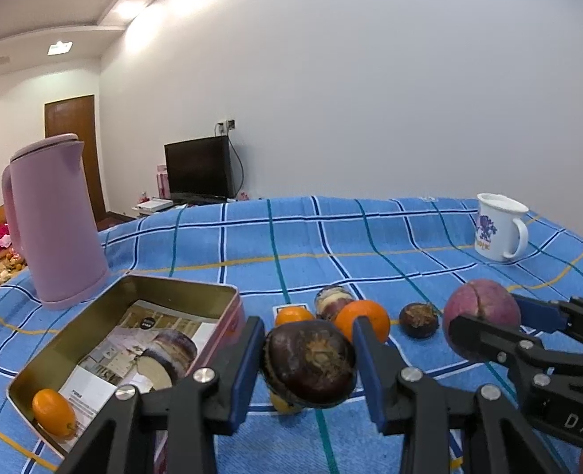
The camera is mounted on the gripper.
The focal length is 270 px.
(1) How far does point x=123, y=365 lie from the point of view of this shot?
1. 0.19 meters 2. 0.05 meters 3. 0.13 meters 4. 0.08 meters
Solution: 1. 0.19 meters
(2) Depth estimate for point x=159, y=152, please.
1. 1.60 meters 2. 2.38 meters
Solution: 2. 2.38 meters
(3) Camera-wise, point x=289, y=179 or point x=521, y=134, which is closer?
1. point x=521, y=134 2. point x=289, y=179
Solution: 1. point x=521, y=134
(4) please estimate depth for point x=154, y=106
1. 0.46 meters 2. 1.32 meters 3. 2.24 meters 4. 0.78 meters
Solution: 3. 2.24 meters
